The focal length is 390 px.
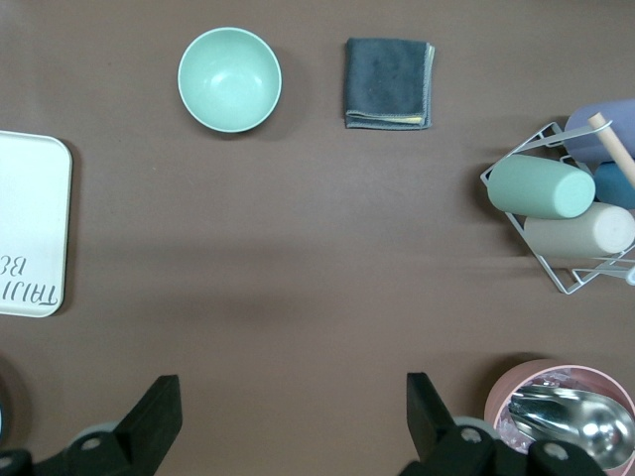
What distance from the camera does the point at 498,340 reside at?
1.926ft

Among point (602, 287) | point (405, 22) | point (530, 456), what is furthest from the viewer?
point (602, 287)

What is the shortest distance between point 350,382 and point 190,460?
28.0cm

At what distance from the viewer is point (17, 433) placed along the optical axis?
58.6cm

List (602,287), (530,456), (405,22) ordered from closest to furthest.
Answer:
(530,456) < (405,22) < (602,287)

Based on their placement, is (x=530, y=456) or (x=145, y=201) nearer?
(x=530, y=456)

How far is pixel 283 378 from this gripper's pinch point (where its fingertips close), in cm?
45.1

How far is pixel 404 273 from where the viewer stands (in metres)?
0.576

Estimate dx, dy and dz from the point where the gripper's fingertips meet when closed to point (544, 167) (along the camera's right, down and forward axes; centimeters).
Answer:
(26.9, -14.3, 27.5)

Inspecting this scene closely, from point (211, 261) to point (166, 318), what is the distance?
11.3 cm

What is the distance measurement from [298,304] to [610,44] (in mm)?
595

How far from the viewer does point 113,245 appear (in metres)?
0.566

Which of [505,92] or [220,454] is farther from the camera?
[220,454]

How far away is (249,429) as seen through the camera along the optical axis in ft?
1.942

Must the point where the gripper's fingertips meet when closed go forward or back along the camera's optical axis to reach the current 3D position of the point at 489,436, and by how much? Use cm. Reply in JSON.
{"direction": "back", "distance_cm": 6.0}

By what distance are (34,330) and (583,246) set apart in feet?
2.484

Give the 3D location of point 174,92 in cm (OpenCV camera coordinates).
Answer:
(-21.0, -21.2, 55.0)

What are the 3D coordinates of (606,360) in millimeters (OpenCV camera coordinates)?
(447, 188, 592)

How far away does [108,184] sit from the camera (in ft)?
1.832

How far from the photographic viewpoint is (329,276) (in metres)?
0.575

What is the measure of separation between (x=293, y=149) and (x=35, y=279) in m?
0.429

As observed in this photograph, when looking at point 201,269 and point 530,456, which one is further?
point 201,269

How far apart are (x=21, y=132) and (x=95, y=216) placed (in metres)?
0.159

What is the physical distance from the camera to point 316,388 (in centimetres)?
58.8

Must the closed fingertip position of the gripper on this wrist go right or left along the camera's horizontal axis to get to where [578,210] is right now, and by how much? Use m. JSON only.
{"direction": "right", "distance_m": 0.296}

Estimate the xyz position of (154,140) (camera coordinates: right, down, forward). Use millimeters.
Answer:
(-240, -144, 555)

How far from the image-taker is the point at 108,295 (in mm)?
572
